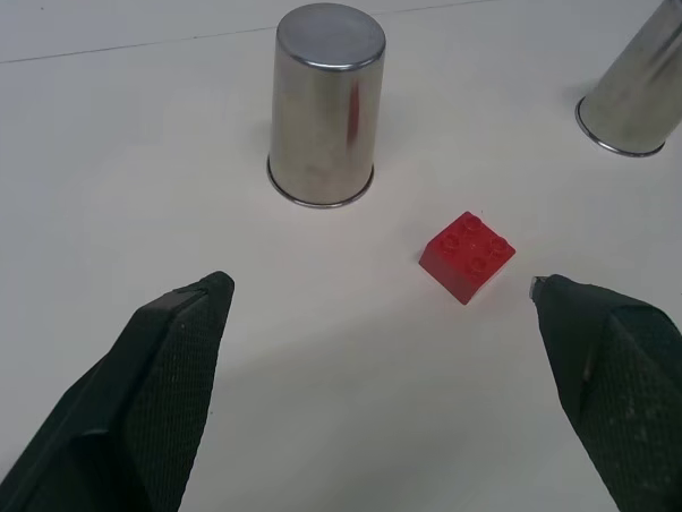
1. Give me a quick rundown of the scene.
A red toy brick with studs on top sits on a white surface between two dark gripper fingers. Two shiny metal cylinders that look like upside-down cups stand behind it, one of them cut off at the right edge.
2. how far apart the spot at pixel (548, 126) and the block @ (469, 257)
Measure in centimeters.
About 14.3 centimeters
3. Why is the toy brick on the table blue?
It's red, not blue.
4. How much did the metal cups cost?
Can't tell from a photo.
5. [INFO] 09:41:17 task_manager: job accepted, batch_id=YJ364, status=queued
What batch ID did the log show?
The batch ID in the log is YJ364.
